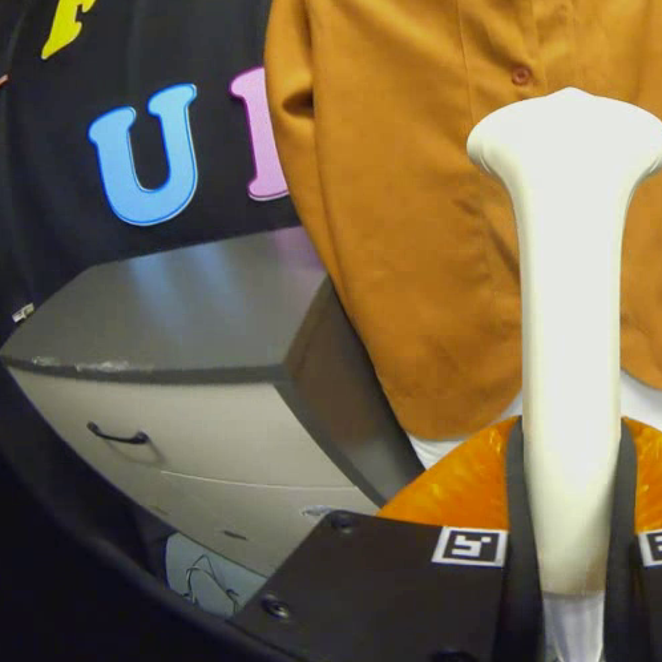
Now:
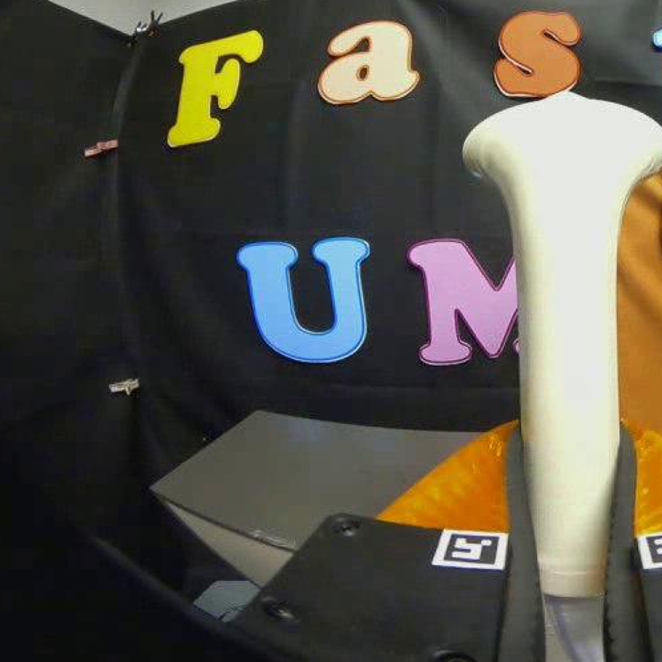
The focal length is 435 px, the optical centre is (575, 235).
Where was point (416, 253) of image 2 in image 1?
[237, 84]
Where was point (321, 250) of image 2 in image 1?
[154, 104]
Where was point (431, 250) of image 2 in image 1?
[251, 79]
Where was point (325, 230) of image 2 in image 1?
[158, 84]
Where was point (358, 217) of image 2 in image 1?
[187, 66]
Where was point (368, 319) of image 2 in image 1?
[199, 164]
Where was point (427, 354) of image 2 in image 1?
[254, 189]
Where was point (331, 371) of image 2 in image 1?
[172, 231]
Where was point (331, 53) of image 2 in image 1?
out of view
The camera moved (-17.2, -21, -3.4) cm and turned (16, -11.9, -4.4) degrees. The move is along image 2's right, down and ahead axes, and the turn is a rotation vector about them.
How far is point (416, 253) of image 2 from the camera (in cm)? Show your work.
Same point in image 1: (237, 84)
Lens distortion: too large to triangulate
Depth by eye ≈ 84.8 cm
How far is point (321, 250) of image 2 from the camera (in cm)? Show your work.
Same point in image 1: (154, 104)
Lens distortion: too large to triangulate
Depth by eye ≈ 78.6 cm
